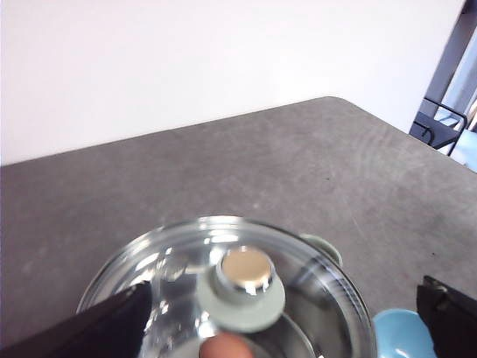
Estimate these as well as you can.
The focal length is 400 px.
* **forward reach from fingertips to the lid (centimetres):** 14.7
